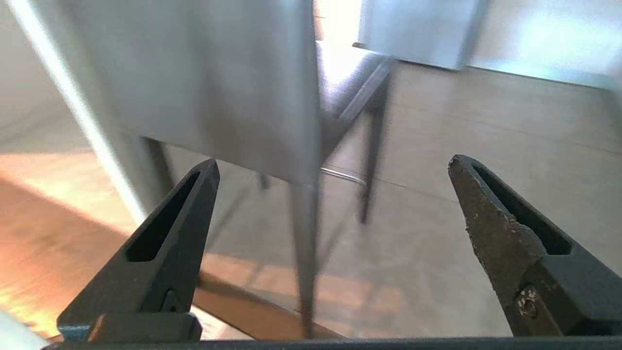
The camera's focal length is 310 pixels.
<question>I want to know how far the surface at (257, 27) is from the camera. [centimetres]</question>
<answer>28.6</answer>
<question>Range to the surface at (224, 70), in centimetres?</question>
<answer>33.7</answer>
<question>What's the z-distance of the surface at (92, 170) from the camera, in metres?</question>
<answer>1.241</answer>
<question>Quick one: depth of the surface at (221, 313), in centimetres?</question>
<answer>83.5</answer>
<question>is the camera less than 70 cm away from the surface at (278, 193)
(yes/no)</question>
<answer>No</answer>
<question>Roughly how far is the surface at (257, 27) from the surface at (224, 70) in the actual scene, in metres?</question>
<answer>0.072</answer>
